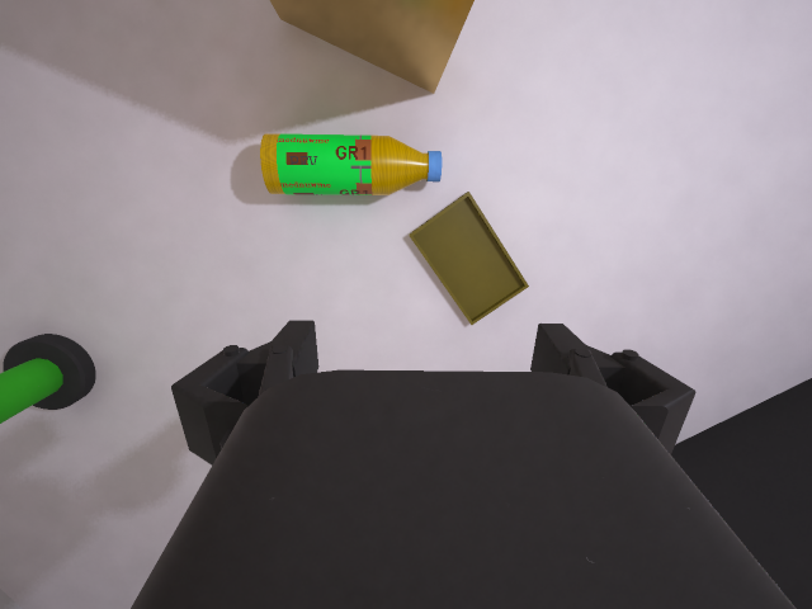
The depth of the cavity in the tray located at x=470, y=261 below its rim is 8 mm.
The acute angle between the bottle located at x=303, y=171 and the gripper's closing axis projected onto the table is 0°.
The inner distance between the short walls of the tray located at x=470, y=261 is 126 mm.
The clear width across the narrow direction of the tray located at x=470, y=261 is 75 mm.
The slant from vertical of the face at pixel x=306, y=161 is 89°.
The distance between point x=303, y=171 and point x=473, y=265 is 214 mm.
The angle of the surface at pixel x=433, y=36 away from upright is 0°.
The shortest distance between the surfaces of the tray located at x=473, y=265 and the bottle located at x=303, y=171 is 31 mm.
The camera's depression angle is 75°.
